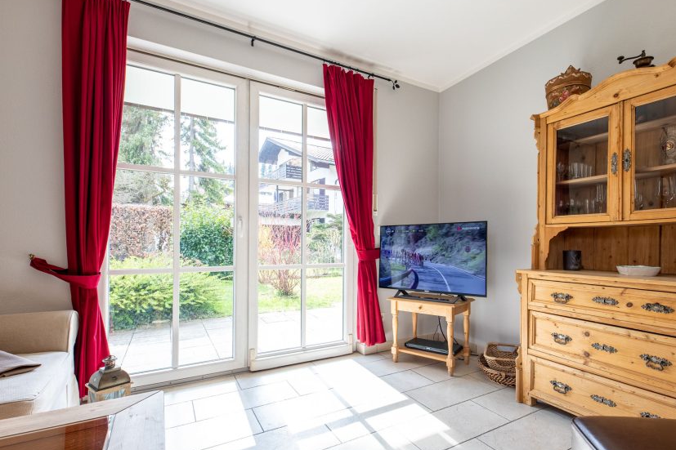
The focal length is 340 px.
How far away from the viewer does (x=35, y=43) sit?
2.24m

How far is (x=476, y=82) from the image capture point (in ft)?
10.5

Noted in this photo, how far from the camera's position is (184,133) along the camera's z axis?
2.68 meters

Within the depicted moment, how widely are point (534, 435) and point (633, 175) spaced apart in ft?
4.88

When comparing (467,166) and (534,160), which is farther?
(467,166)

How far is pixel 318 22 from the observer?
8.83 ft

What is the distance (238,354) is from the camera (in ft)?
8.95

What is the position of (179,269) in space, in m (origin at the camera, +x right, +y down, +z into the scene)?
(-1.14, 0.33, 2.60)

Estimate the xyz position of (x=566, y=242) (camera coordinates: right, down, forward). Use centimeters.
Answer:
(160, 13, 228)

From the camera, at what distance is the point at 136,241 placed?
2.50 m

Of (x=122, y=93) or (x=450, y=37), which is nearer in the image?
(x=122, y=93)

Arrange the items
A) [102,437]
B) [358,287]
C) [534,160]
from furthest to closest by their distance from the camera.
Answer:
[358,287]
[534,160]
[102,437]

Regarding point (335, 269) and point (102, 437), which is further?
point (335, 269)

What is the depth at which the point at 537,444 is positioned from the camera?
161 centimetres

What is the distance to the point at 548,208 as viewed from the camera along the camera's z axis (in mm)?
2131

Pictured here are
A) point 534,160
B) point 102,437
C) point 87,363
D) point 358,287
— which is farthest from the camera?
point 358,287

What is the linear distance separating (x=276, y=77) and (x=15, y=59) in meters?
1.54

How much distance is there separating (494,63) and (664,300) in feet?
7.74

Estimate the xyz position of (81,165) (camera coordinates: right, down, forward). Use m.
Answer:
(-1.50, -0.35, 2.20)

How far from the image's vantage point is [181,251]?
262 cm

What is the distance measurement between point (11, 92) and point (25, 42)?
0.31 m

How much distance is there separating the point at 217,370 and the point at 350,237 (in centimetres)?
153

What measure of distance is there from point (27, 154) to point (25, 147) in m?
0.04
